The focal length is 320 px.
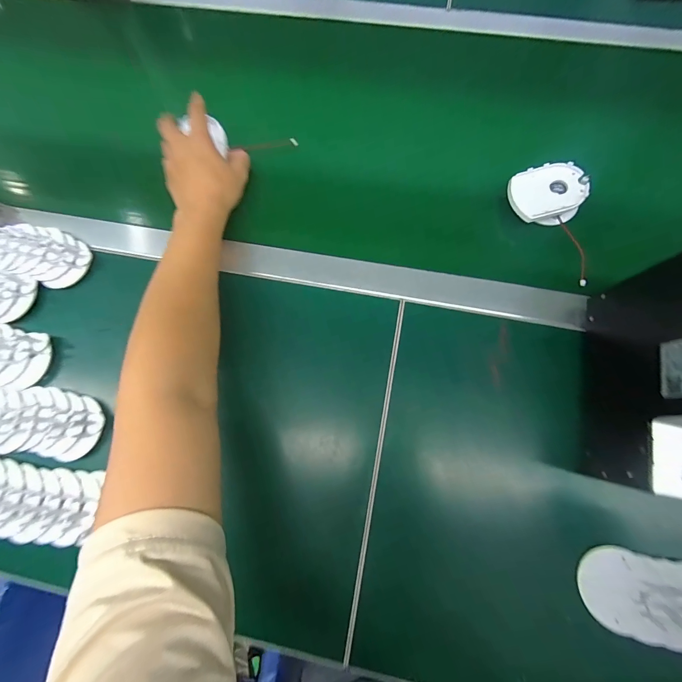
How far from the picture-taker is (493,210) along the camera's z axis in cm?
39.2

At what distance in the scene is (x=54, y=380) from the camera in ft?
1.150

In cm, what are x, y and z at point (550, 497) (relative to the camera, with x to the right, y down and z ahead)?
(32.8, 24.4, 50.3)

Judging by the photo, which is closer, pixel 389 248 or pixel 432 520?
pixel 389 248

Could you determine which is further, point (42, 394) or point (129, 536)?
point (42, 394)

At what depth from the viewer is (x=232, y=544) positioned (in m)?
0.341

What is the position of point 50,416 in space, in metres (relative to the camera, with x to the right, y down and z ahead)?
(-0.297, 0.077, 0.329)

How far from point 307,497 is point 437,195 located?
0.435m

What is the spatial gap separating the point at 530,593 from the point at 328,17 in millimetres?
1020

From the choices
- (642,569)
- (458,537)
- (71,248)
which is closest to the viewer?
(642,569)

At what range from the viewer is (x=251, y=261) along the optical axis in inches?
14.92

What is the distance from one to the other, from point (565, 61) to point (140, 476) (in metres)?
0.712

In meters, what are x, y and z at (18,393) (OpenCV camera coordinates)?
(-0.343, 0.056, 0.342)

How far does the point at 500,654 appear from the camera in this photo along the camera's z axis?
51.9 cm

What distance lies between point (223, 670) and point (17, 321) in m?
0.424

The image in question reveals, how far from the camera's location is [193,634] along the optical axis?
150mm

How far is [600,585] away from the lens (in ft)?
0.922

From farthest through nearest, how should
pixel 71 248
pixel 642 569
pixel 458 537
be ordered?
pixel 458 537, pixel 71 248, pixel 642 569

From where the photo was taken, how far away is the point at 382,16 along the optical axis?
1.730 feet

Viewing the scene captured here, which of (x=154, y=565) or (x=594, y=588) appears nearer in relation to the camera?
(x=154, y=565)

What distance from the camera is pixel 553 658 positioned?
0.489 m

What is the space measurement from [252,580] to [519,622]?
1.551 ft

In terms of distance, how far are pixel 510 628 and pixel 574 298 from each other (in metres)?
0.544
